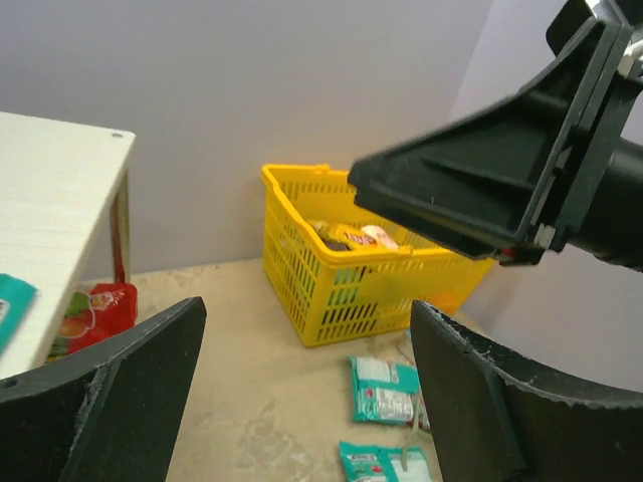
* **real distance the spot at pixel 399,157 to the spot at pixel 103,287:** 52 centimeters
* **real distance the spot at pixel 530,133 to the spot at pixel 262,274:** 75 centimeters
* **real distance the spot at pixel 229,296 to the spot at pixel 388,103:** 55 centimeters
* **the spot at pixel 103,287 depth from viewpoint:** 56 centimeters
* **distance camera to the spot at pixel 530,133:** 17 centimeters
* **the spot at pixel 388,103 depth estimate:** 88 centimeters
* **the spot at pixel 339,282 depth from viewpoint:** 63 centimeters
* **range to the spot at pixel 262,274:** 88 centimeters
